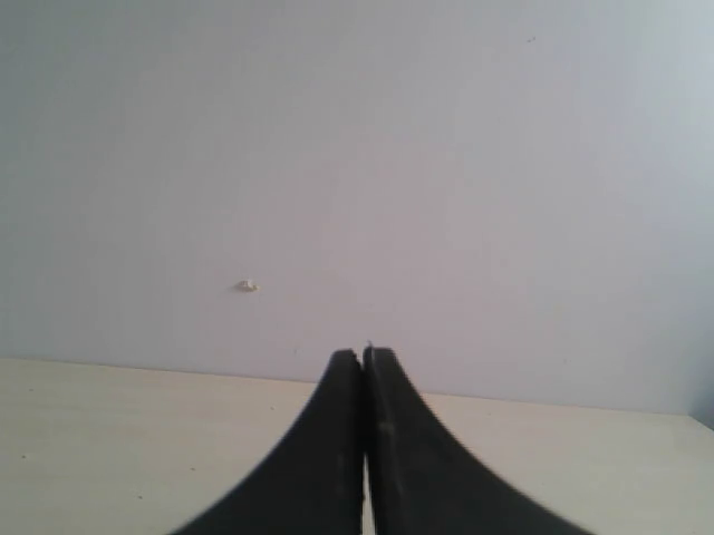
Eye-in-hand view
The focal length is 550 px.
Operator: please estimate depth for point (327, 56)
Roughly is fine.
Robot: About 25 inches.
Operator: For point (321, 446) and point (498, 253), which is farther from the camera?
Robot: Point (498, 253).
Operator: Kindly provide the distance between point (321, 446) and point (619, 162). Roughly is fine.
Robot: About 33 inches.
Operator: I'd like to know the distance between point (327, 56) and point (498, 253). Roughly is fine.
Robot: About 14 inches.
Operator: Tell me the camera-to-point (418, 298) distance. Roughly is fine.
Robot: About 30 inches.
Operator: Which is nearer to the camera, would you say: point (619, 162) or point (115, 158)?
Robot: Point (115, 158).
